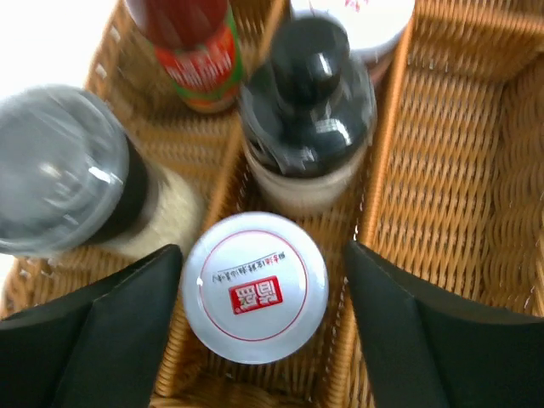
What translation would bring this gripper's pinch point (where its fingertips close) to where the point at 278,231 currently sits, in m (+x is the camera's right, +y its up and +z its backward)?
(0.007, 0.009, 0.009)

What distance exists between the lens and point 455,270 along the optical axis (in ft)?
0.734

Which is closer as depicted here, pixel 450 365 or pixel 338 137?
pixel 450 365

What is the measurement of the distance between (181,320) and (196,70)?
0.460 feet

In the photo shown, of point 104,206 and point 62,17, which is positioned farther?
point 62,17

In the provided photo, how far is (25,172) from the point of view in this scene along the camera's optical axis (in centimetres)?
10.0

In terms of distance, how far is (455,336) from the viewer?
0.193 ft

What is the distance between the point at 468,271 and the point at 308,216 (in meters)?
0.114

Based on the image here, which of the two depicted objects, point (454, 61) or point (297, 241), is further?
point (454, 61)

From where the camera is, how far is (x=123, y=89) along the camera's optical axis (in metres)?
0.228

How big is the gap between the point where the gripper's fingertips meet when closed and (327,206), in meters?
0.080

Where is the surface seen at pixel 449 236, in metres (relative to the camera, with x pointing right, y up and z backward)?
(0.121, -0.020, -0.228)

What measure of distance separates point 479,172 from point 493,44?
8.3 centimetres

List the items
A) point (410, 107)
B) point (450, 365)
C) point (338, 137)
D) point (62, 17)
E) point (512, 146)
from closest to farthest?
point (450, 365), point (338, 137), point (512, 146), point (410, 107), point (62, 17)

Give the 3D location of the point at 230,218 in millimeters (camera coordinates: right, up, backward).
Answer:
(-18, -5, -144)

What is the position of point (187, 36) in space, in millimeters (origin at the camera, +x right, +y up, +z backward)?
(-43, 86, -167)

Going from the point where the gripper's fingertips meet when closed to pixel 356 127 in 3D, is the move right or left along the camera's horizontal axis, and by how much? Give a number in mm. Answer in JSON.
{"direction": "right", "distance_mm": 37}

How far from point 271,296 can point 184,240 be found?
8.0cm

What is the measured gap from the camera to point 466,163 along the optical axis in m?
0.239

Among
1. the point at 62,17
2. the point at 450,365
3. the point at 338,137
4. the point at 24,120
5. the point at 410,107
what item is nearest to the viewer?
the point at 450,365

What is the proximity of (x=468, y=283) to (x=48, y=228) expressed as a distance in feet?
0.773

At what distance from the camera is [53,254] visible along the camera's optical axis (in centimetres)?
11.1

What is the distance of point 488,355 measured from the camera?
0.051 m

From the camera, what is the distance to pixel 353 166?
0.155 meters

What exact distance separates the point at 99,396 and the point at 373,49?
0.172 meters

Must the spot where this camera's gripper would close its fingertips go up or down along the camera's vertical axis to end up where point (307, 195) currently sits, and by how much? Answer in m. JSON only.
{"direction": "up", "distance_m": 0.025}

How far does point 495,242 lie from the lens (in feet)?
0.713
